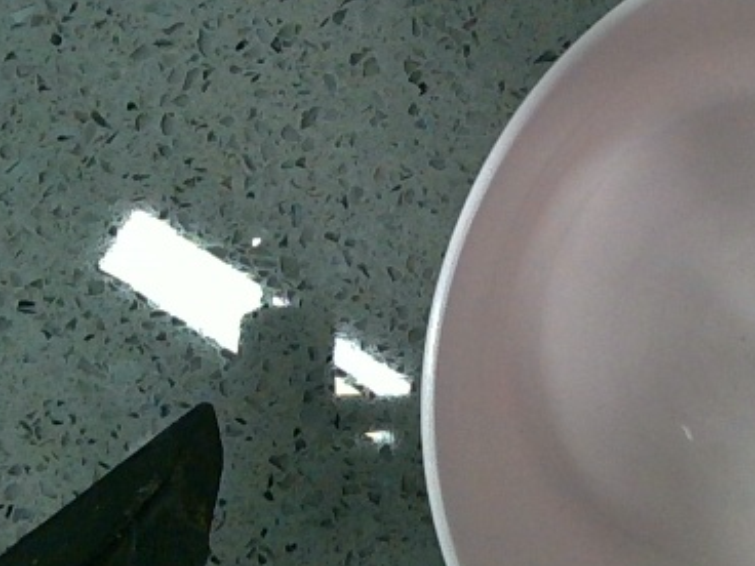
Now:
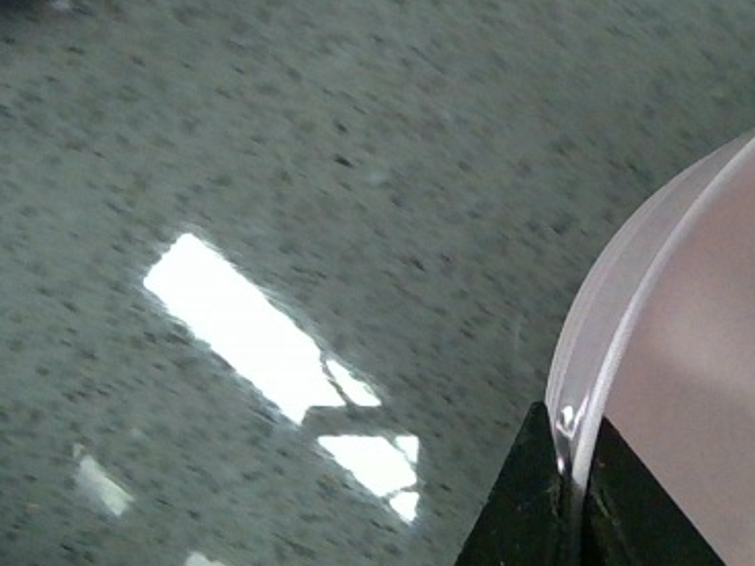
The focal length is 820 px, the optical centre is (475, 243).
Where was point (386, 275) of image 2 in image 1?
[54, 143]
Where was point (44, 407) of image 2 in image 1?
out of view
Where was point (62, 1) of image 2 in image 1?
out of view
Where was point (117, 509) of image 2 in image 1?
out of view
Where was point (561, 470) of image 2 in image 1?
on the gripper
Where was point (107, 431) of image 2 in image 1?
out of view
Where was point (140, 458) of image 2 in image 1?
out of view
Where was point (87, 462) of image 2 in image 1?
out of view
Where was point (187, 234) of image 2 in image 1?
out of view
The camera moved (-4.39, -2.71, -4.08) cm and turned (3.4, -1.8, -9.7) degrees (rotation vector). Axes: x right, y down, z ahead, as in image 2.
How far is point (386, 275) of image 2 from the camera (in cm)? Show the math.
Match in image 1: (54, 143)
Lens distortion: small
Corrected for the turn = (54, 143) rotated by (-3.4, 1.8, 9.7) degrees = (107, 127)
Disparity in x = 107 - 386 = -279 px
Pixels from centre = 107 - 475 = -368 px
Depth = (focal length · move right - pixels from centre · move ahead) / disparity = (820 · (-4.39) - (-368) · (-4.08)) / (-279) = (-3599.8 - 1501.44) / (-279) = -5101.24 / (-279) = 18.3 cm
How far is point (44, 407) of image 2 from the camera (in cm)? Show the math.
Match in image 1: out of view, so can't triangulate
Depth ≈ 18.1 cm
